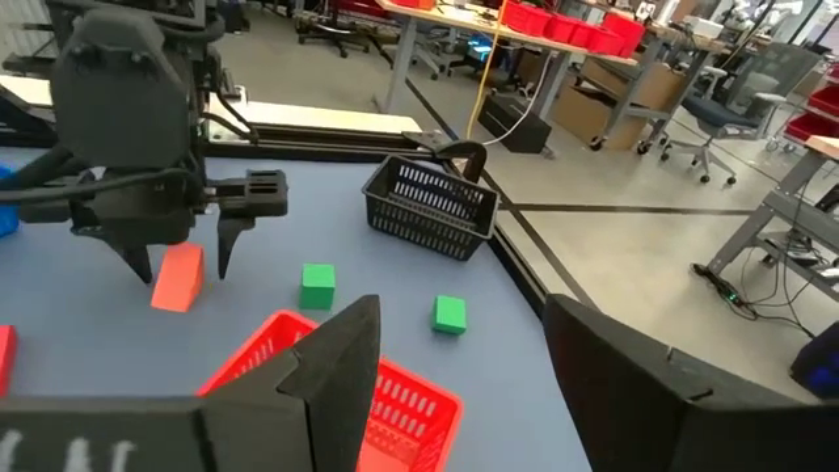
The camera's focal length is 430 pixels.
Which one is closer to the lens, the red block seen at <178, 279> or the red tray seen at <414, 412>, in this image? The red tray, by the look of it.
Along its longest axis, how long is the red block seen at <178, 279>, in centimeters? It measures roughly 5.7 centimeters.
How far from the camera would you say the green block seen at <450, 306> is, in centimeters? Looks like 41.0 centimeters.
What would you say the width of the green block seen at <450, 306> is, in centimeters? Around 3.2 centimeters, I'd say.
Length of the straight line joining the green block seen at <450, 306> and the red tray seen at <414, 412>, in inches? It comes to 4.9 inches.
